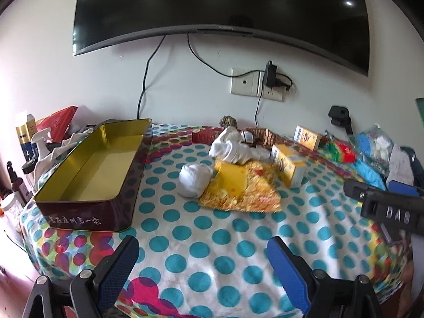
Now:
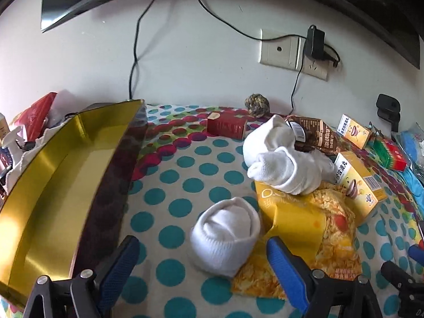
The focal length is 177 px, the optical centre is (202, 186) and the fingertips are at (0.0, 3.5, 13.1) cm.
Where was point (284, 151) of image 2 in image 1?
[228, 142]
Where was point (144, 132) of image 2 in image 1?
[151, 140]
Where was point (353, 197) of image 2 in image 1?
[283, 170]
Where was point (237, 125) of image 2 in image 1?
[210, 135]
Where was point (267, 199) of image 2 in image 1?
[218, 164]
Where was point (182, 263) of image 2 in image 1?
[174, 196]
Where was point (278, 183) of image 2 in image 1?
[224, 156]
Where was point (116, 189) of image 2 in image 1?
[136, 167]
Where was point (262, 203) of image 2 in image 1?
[215, 167]
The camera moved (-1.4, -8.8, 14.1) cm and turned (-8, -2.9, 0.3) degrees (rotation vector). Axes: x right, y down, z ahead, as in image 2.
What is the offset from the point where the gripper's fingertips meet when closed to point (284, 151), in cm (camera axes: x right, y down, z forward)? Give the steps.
Match in image 1: (228, 142)
Lens distortion: too large to triangulate
Estimated depth ~ 14.7 cm
Right of the camera ~ 7.5 cm
Down from the camera ~ -3.2 cm
From the fingertips = (right, down, depth) - fingertips = (7.5, -3.2, 14.7) - (0.0, 3.5, 13.1) = (7.5, -6.7, 1.6) cm
Between the fingers? no
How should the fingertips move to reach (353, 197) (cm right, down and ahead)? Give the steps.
Match in image 1: (283, 170)
Lens distortion: too large to triangulate
Estimated depth ~ 15.3 cm
Right of the camera ~ 18.2 cm
Down from the camera ~ 1.3 cm
From the fingertips = (right, down, depth) - fingertips = (18.2, 1.3, 15.3) - (0.0, 3.5, 13.1) = (18.2, -2.2, 2.2) cm
Between the fingers? no
